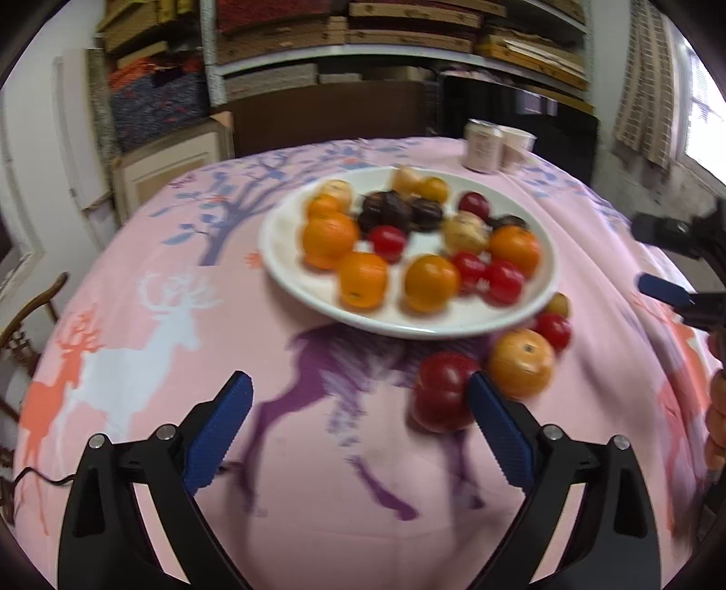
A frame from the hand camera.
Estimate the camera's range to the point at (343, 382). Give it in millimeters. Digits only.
162
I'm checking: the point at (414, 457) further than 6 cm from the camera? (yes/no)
Yes.
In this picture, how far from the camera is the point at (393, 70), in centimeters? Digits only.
91.3
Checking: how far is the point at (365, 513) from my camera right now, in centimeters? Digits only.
10.5
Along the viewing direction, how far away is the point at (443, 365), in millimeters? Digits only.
124
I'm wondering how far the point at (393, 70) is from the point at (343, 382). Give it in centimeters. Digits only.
130.3
